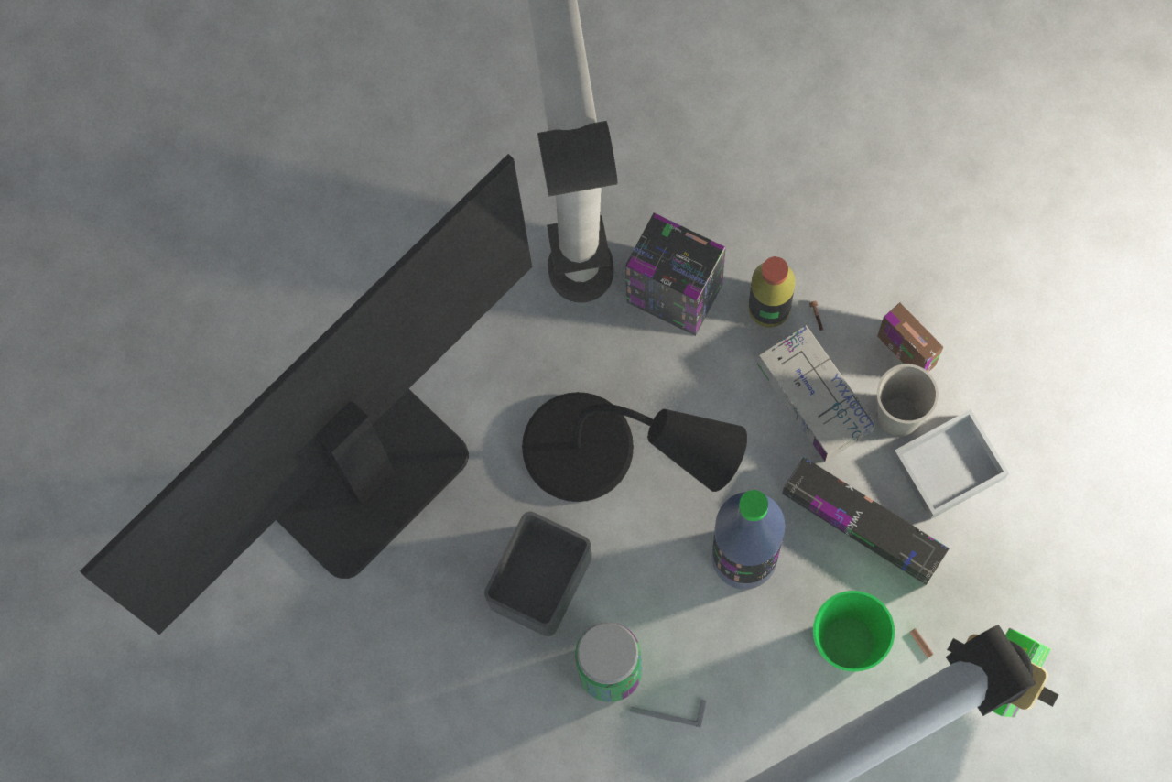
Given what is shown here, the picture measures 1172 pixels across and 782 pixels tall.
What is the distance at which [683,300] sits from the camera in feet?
9.22

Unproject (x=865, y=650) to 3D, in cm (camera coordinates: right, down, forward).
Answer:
(32.1, 29.8, 282.1)

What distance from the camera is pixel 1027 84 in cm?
299.2

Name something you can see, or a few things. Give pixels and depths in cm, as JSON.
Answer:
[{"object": "bottle", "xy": [747, 539], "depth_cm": 263.8}, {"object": "cup", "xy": [906, 398], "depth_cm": 289.2}]

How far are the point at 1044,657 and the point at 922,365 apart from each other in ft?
1.21

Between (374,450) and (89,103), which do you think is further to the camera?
(89,103)

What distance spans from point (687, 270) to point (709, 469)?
26.9 centimetres

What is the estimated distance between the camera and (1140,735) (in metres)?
2.79

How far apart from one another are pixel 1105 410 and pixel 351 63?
100.5 cm

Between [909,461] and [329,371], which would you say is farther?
[909,461]

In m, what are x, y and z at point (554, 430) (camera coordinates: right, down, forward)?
(-0.037, 0.047, 2.883)

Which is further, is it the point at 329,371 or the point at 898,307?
the point at 898,307

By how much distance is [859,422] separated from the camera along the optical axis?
9.350ft

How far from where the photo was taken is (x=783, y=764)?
226.0 cm

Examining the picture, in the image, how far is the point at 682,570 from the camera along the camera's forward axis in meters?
2.85

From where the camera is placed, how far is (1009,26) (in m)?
3.01

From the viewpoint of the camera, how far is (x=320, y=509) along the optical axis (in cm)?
287.6

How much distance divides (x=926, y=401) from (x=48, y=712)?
1076mm
